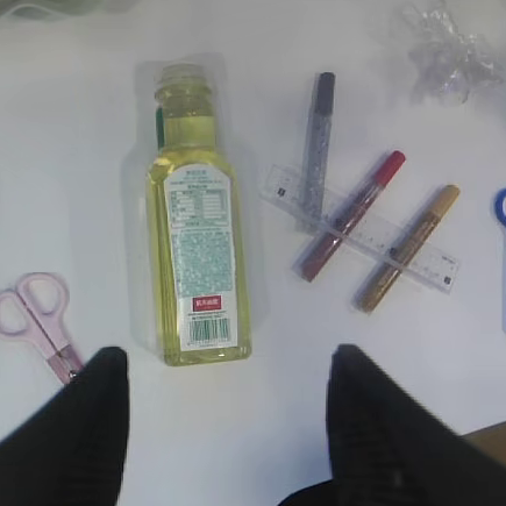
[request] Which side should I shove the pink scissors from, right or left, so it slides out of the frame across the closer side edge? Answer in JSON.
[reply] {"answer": "right"}
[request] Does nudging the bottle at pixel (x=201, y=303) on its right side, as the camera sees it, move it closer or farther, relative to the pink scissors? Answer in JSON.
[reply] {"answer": "closer"}
